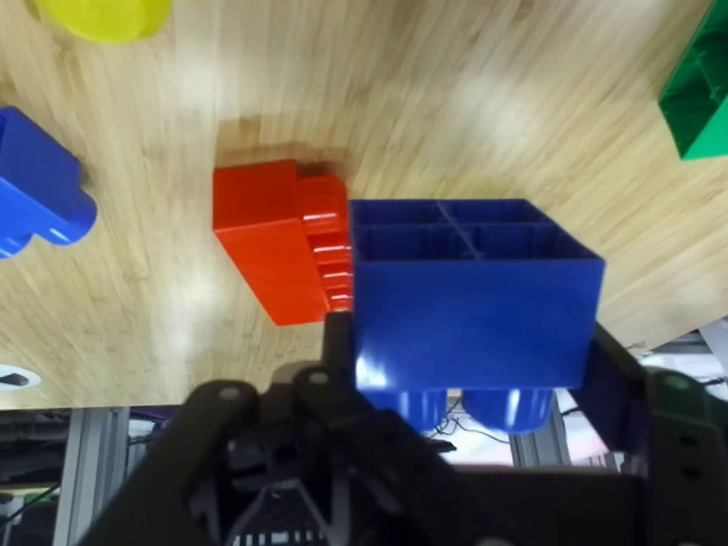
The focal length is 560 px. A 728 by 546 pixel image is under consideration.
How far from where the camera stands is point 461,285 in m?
0.134

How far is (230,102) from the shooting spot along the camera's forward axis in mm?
210

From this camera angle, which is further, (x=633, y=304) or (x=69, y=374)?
(x=69, y=374)

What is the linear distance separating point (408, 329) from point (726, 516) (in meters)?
0.075

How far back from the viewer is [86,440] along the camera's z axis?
654 millimetres

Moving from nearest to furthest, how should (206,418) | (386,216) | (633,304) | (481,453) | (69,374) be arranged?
(206,418)
(386,216)
(633,304)
(69,374)
(481,453)

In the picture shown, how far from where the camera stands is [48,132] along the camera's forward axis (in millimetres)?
217

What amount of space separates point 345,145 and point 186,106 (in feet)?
0.217

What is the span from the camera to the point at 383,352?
0.458 ft

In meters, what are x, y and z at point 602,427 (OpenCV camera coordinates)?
(0.060, 0.039, 0.140)

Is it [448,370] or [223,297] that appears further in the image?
[223,297]

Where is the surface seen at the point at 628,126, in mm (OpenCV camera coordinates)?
(115, -64, 242)

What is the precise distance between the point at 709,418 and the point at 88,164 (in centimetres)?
23.6

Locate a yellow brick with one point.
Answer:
(104, 14)

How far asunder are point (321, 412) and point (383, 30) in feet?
0.437

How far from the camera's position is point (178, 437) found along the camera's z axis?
0.326 feet

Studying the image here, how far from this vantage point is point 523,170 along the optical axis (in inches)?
10.47

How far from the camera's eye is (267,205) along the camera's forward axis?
0.774 feet
